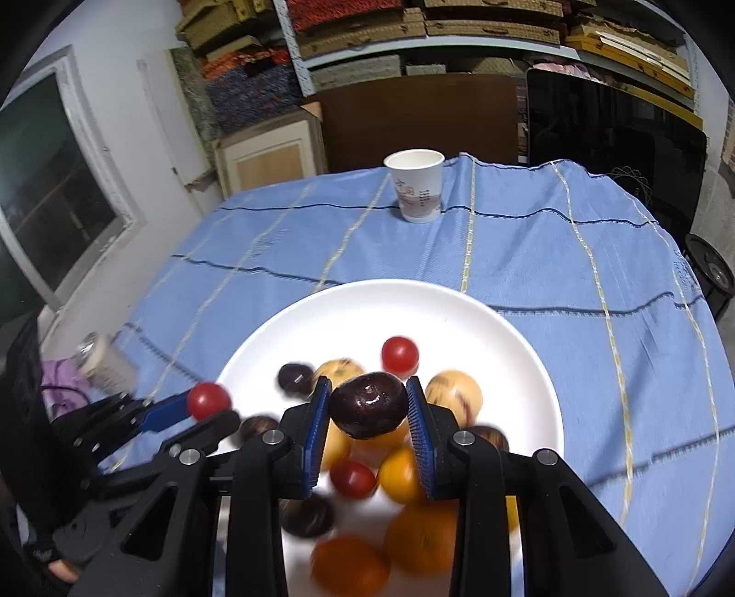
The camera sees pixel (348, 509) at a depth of 6.2 inches.
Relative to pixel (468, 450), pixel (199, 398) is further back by 2.8 inches.
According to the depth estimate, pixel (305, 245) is 14.7 inches from the camera.
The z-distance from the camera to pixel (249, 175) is 48.2 inches.
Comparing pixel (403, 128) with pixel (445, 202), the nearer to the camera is pixel (445, 202).
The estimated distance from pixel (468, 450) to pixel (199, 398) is 5.8 inches.
